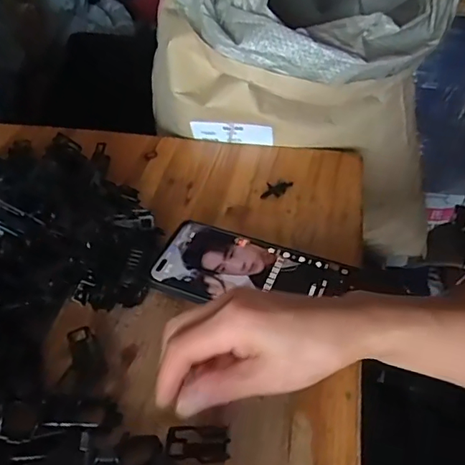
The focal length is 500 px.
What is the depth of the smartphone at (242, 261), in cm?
40.1
